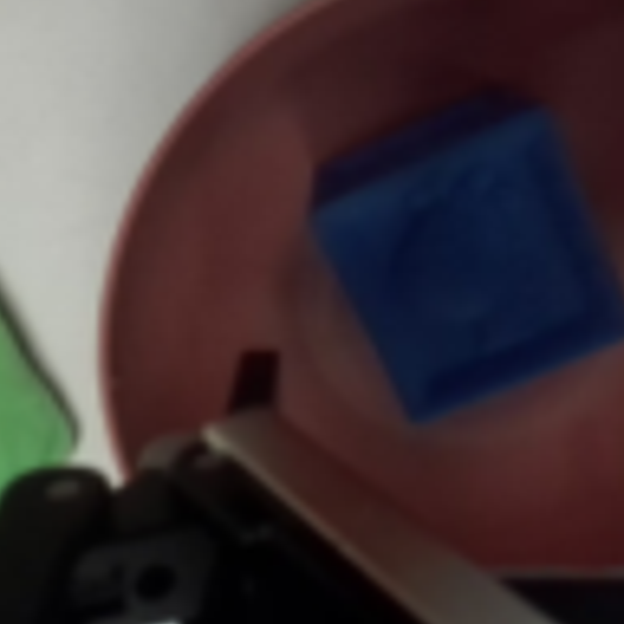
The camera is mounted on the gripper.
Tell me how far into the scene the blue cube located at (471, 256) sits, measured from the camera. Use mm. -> 166 millimeters.
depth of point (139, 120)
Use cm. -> 21.5 centimeters.
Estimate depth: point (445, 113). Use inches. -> 7.8 inches.
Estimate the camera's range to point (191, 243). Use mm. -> 188 millimeters.
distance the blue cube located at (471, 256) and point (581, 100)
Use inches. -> 2.5 inches.
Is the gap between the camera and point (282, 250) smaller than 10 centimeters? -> No.
